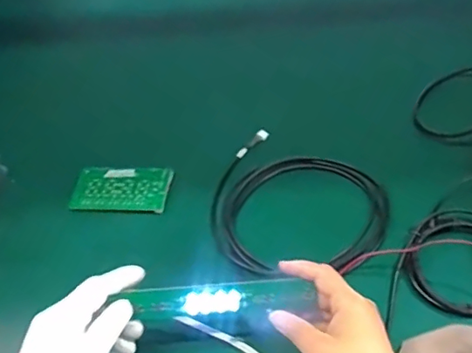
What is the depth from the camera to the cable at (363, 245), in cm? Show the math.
Edges: (211, 202), (389, 202)
Physical span across the view ≈ 20.1 cm
Span in pixels = 389 - 211 = 178 px
Focal length ≈ 550 px
Distance = focal length · physical span / span in pixels = 550 · 20.1 / 178 = 62.1 cm
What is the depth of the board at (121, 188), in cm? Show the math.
Edges: (74, 187), (169, 191)
Physical span across the view ≈ 10.9 cm
Span in pixels = √((169 - 74)² + (191 - 187)²) = 95 px
Distance = focal length · physical span / span in pixels = 550 · 10.9 / 95 = 63.1 cm
